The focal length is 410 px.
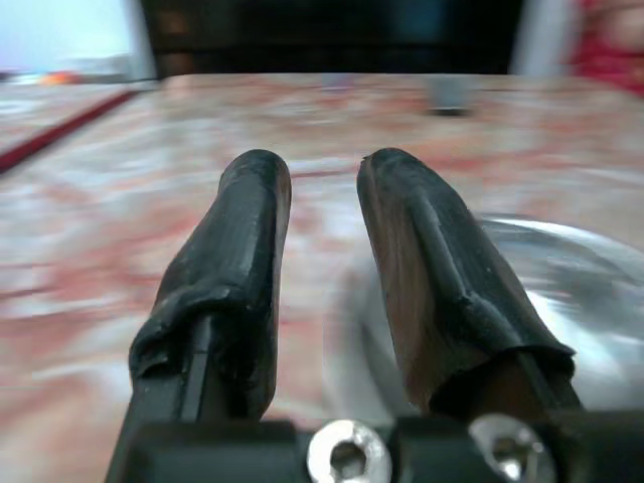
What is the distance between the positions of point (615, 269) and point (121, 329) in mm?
278

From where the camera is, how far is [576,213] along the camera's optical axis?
0.356 meters

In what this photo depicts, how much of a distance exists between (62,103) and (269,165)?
3.039 feet

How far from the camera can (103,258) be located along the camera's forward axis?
30.9cm

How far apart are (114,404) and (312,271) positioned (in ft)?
0.463

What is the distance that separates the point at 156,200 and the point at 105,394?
221 millimetres

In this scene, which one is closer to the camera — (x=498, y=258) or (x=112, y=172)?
(x=498, y=258)

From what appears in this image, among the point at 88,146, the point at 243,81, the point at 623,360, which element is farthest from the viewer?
the point at 243,81

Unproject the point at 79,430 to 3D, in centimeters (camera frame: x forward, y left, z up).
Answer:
(19.2, 11.3, -9.2)

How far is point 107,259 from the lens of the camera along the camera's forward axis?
12.09 inches

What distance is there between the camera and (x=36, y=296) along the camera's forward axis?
27.1 centimetres

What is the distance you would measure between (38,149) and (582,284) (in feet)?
1.987

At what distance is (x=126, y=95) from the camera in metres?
0.881

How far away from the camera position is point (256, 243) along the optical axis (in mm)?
65

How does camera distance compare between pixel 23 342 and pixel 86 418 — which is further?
pixel 23 342

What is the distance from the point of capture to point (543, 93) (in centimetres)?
85.8

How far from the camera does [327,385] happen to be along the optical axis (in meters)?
0.199

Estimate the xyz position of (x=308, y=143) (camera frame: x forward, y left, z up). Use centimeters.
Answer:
(51.1, 1.5, 11.4)

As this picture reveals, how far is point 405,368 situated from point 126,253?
28.6 cm

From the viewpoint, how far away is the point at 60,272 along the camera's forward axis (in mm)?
294

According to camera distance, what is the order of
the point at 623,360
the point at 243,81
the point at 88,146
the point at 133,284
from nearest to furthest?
the point at 623,360 < the point at 133,284 < the point at 88,146 < the point at 243,81

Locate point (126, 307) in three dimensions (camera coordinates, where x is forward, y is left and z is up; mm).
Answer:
(260, 124, -47)

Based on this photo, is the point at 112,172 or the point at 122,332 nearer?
the point at 122,332
